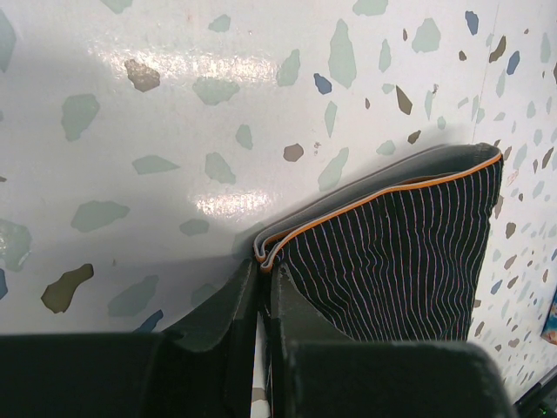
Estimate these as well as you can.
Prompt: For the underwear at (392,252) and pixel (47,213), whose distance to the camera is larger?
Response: the underwear at (392,252)

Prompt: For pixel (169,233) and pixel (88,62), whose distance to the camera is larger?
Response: pixel (169,233)

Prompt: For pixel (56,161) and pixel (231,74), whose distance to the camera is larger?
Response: pixel (231,74)

